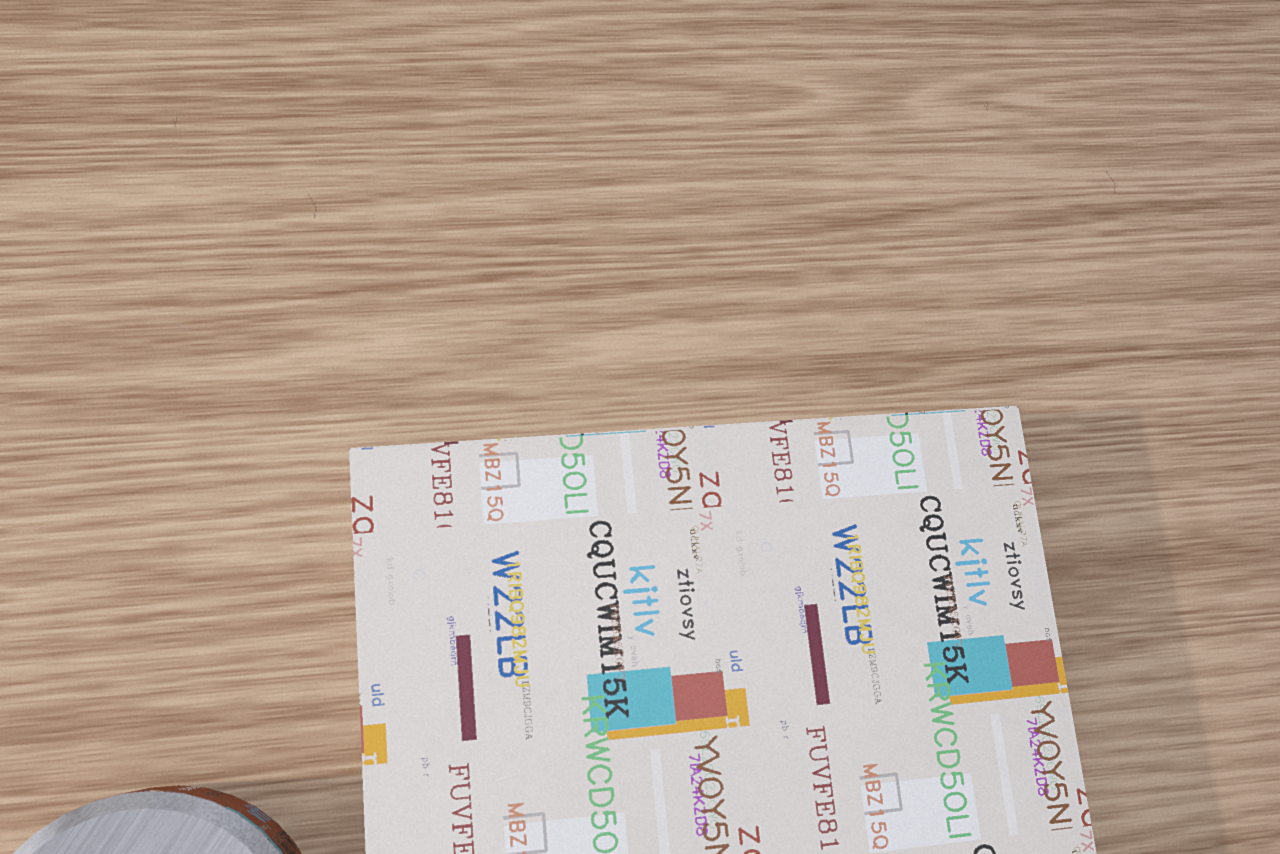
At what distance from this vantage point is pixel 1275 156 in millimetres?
432

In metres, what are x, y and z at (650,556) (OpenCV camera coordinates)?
(0.003, 0.037, 0.340)

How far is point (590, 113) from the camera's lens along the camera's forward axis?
40.0cm

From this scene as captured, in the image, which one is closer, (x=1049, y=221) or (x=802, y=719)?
(x=802, y=719)

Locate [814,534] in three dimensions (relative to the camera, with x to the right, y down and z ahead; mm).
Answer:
(52, 32, 348)

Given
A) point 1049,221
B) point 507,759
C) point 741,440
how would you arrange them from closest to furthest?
point 507,759
point 741,440
point 1049,221

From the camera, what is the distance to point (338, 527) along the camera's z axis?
0.356 metres

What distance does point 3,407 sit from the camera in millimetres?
351

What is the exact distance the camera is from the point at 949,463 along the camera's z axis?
35.9 cm

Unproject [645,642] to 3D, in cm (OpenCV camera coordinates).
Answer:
(0.2, 6.1, 33.4)

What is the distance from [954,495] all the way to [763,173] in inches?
5.05

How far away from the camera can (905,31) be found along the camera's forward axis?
0.424 metres

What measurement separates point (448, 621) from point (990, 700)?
15.8 cm

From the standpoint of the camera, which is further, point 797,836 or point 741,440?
point 741,440

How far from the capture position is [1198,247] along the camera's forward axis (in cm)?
41.8

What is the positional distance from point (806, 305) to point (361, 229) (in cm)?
14.8

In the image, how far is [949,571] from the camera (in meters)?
0.351

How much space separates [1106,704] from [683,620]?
0.144 metres

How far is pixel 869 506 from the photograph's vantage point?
35.3 cm

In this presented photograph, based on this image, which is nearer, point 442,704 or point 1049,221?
point 442,704

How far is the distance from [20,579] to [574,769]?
6.66 inches

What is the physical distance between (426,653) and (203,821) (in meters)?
0.069

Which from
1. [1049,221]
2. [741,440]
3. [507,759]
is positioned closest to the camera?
[507,759]
